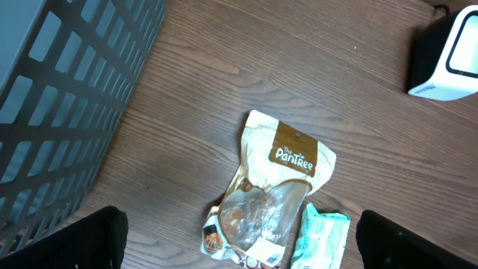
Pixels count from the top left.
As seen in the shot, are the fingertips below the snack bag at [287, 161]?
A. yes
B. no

A. yes

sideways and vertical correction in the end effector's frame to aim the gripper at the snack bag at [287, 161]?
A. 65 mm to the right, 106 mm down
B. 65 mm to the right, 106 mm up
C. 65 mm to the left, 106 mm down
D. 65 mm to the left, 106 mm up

A. 65 mm to the right, 106 mm down

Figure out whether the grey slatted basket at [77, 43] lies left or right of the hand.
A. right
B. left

B. left

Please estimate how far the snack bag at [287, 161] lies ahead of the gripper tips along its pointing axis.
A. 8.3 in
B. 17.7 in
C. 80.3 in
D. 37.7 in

A. 8.3 in

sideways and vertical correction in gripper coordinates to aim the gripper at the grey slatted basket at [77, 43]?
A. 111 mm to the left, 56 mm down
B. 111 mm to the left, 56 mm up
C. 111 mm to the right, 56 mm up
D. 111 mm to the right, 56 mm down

B. 111 mm to the left, 56 mm up

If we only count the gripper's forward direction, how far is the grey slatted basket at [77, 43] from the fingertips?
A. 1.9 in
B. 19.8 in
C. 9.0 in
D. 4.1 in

D. 4.1 in

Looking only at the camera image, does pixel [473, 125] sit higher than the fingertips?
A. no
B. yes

B. yes

